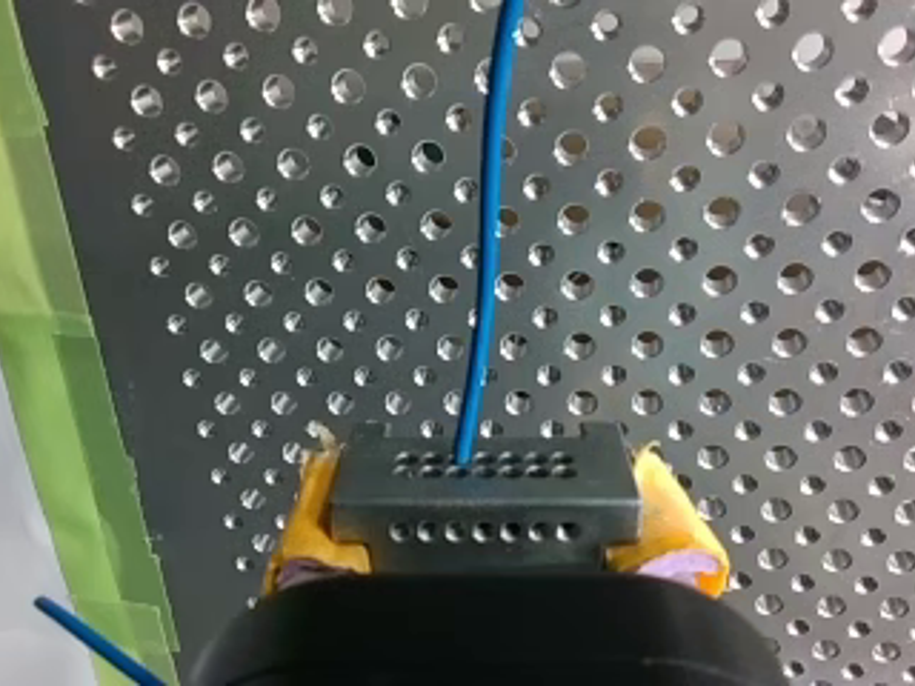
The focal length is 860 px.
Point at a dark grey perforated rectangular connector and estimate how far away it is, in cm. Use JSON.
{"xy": [521, 510], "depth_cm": 11.3}
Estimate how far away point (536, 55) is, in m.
0.224
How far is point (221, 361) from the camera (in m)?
0.285
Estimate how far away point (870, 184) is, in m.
0.227
